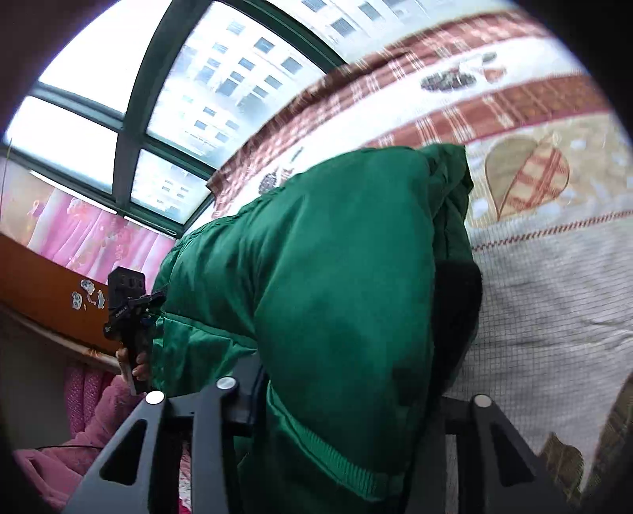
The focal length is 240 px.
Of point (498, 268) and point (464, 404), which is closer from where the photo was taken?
point (464, 404)

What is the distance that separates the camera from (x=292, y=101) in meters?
0.512

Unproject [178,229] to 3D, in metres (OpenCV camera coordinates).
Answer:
(-0.809, -0.249, 1.223)

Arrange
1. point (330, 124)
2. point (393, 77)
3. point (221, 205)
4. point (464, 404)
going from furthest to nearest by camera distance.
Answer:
point (221, 205), point (330, 124), point (393, 77), point (464, 404)

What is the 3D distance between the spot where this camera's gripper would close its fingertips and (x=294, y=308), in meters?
0.061

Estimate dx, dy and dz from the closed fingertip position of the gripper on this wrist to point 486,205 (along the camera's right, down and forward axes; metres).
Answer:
(0.139, -0.093, 0.033)

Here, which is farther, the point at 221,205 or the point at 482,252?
the point at 221,205

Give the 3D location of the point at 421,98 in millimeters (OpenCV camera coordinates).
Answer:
(146, -246, 254)

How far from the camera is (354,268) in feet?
0.229

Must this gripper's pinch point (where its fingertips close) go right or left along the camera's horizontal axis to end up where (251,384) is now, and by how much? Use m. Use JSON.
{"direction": "left", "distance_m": 0.024}

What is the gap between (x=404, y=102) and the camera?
10.85 inches

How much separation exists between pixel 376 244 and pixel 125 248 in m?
1.420

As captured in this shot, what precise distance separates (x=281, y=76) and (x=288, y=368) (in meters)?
0.656

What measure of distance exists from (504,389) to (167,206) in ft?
4.517

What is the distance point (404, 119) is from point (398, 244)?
29.5 centimetres

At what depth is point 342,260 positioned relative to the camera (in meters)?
0.072

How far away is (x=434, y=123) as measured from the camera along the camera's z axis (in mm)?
226

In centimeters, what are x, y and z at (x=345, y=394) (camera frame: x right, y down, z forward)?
(0.8, 3.4, 6.1)

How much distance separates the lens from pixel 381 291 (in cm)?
6.5

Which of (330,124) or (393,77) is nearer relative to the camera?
(393,77)

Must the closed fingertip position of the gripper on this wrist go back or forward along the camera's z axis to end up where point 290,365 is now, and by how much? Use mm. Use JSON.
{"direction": "back", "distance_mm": 57}

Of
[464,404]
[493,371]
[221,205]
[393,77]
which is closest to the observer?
[464,404]

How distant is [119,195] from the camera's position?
90.1 centimetres

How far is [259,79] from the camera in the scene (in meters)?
0.465

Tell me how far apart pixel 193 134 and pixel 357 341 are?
86.0 cm

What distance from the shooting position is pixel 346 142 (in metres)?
0.343

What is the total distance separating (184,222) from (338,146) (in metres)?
1.167
